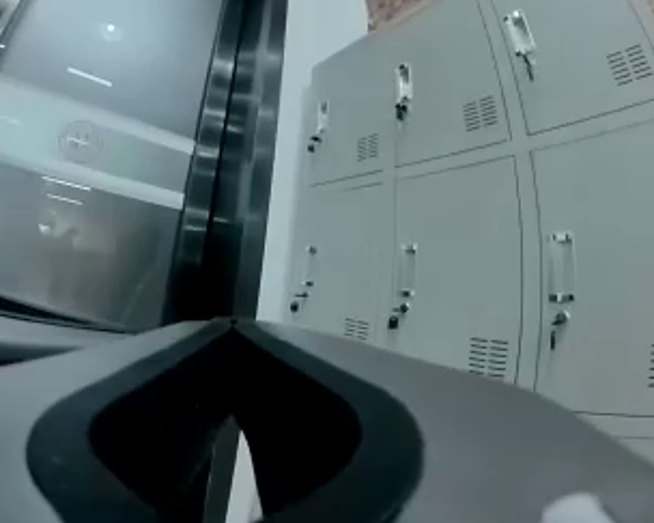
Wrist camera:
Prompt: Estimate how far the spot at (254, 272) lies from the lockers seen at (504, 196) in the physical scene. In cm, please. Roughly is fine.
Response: 61

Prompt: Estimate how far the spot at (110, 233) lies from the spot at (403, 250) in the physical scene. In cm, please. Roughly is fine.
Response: 76

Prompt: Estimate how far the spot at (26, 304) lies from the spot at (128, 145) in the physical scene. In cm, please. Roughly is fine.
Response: 53

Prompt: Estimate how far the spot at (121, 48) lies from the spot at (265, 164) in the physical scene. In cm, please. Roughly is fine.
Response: 62

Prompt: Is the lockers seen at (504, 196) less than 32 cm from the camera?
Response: no

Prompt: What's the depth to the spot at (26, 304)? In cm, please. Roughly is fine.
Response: 63

